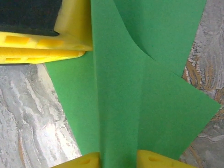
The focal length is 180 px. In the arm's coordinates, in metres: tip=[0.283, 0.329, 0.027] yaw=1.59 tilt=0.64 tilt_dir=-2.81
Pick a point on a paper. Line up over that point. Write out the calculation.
Paper: pixel (154, 110)
Going straight down, the gripper lands at: (120, 159)
Gap right in the image: about 0.019 m
Gap up in the image: about 0.026 m
Image right, in the arm's axes = (cos(yaw), sin(yaw)) = (cos(1.59), sin(1.59)) = (-0.019, 1.000)
Image up, in the arm's axes = (-sin(yaw), cos(yaw)) = (-1.000, -0.019)
Move = gap right * image right + gap up * image up = 0.019 * (-0.019, 1.000) + 0.026 * (-1.000, -0.019) = (-0.026, 0.019) m
New position = tip + move = (0.283, 0.329) + (-0.026, 0.019) = (0.257, 0.348) m
Distance to move = sqrt((-0.026)^2 + 0.019^2) = 0.032 m
Lined up before the move (within 0.02 m)? 0.032 >= 0.02, so no
